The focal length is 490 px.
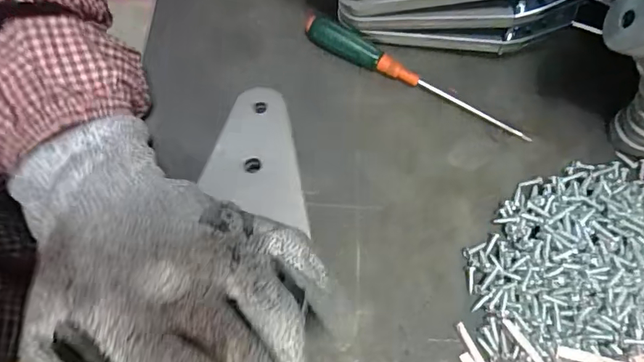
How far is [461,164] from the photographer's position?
0.936 ft

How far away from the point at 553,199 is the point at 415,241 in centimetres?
8.0

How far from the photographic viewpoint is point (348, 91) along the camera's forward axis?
0.29 metres

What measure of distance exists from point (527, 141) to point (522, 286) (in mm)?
85

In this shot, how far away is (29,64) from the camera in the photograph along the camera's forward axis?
0.723 feet

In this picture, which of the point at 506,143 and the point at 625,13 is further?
the point at 506,143

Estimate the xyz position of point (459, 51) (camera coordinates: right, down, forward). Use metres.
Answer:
(0.087, -0.082, 0.303)

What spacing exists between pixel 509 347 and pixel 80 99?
0.24 metres

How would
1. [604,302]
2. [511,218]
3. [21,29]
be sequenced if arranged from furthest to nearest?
1. [511,218]
2. [604,302]
3. [21,29]

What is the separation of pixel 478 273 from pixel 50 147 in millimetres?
218

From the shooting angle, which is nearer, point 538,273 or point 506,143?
point 538,273

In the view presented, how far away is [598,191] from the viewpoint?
27.5 cm

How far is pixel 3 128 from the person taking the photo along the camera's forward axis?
0.22 meters

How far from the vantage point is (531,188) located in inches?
11.05

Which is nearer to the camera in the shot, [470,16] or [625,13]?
[625,13]

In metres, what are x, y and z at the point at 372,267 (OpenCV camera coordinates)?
(0.027, 0.046, 0.269)

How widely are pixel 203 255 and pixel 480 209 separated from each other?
0.16 meters

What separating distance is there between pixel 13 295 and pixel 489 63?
1.269 ft

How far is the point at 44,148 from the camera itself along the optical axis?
22.0 cm

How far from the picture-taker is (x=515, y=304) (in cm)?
25.6

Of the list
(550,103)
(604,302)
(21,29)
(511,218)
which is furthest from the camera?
(550,103)

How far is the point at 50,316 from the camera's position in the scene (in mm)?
180

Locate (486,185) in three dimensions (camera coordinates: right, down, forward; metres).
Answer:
(0.095, 0.002, 0.283)
